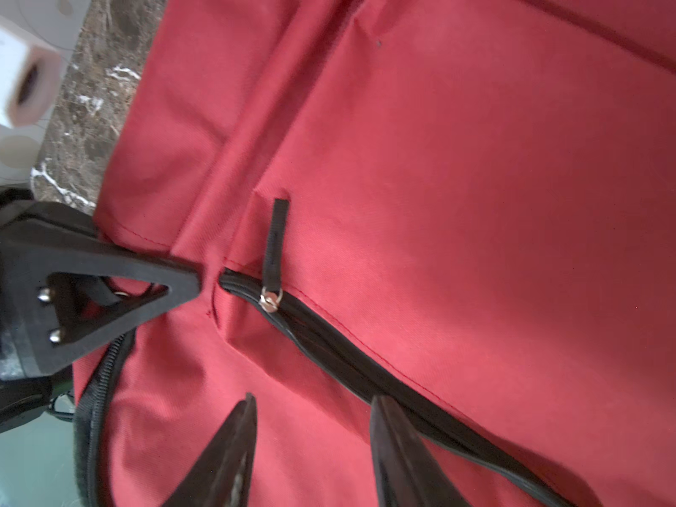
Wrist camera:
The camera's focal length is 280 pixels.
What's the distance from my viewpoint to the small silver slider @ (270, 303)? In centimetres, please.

13.9

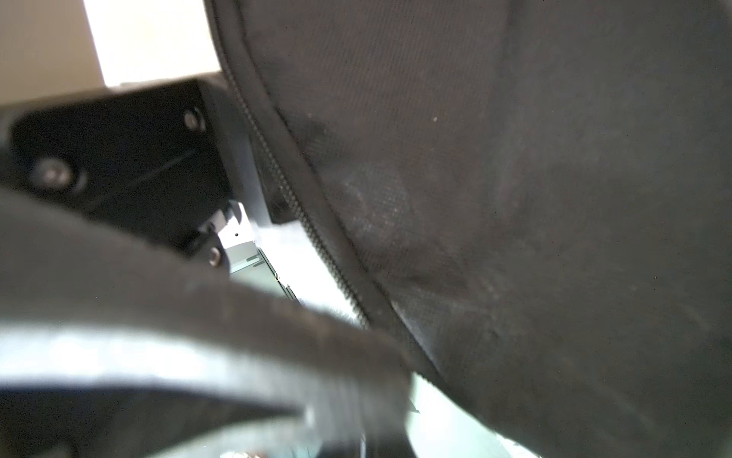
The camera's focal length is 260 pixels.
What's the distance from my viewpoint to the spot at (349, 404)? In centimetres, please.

4.9

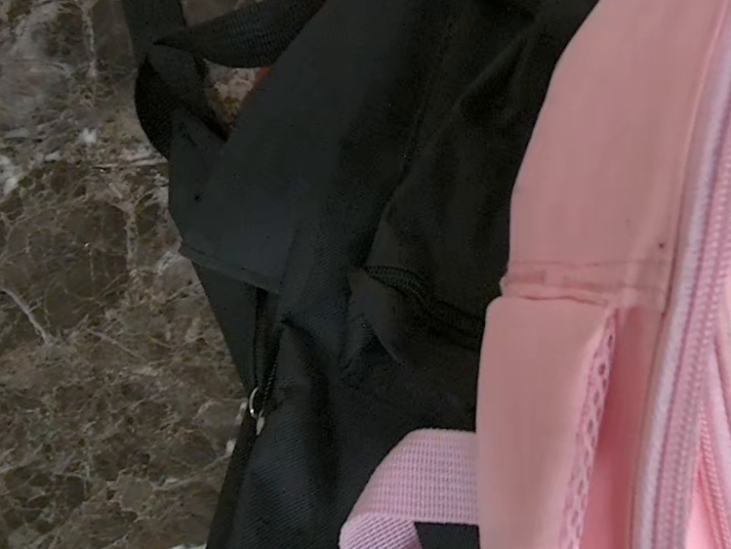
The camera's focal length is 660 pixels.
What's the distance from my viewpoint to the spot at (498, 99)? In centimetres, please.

25.9

